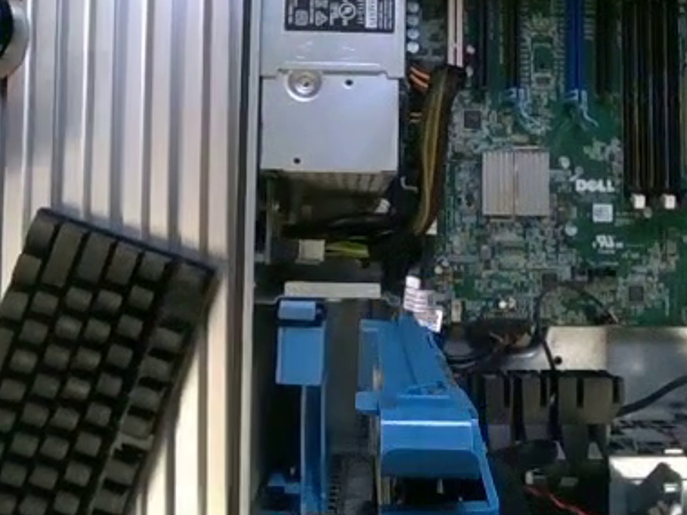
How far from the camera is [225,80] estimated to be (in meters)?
0.484

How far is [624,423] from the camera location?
449 millimetres

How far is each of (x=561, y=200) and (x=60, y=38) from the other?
14.09 inches

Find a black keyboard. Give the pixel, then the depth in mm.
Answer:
(44,414), 455 mm

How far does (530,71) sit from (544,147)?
5.2cm

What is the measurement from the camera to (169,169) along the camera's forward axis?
0.485 metres

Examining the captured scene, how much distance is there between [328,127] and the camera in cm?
32.2

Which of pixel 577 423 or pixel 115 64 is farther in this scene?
pixel 115 64

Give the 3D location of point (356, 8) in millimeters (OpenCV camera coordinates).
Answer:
(6, -115, 320)

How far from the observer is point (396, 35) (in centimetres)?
32.0

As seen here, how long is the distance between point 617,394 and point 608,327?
0.273ft

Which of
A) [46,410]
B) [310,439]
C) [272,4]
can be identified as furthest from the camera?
[46,410]

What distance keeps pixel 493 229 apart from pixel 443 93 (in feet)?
0.372

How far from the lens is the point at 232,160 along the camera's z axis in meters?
0.485

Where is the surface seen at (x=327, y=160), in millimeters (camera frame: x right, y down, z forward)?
(-7, -44, 323)

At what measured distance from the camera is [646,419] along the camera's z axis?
0.453 metres

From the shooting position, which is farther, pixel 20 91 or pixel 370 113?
pixel 20 91

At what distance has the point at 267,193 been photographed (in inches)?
13.34
